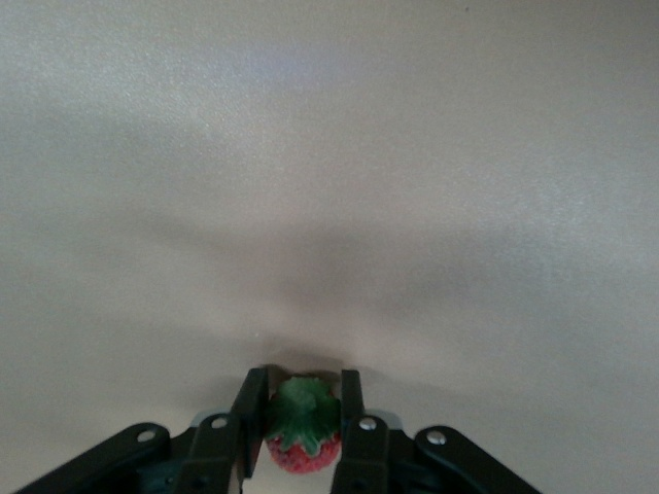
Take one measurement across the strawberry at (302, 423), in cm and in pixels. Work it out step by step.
Physical span ≈ 3.3 cm
Opposite edges: (302, 376), (302, 472)
Span in pixels = 472 - 376 = 96 px
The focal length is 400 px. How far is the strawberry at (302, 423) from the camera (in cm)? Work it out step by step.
Depth = focal length * physical span / span in pixels = 400 * 3.3 / 96 = 13.8 cm
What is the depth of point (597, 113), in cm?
14.5
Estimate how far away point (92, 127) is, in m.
0.141
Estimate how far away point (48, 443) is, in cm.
15.9
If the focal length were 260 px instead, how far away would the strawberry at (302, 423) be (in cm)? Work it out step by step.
Depth = focal length * physical span / span in pixels = 260 * 3.3 / 96 = 8.9 cm
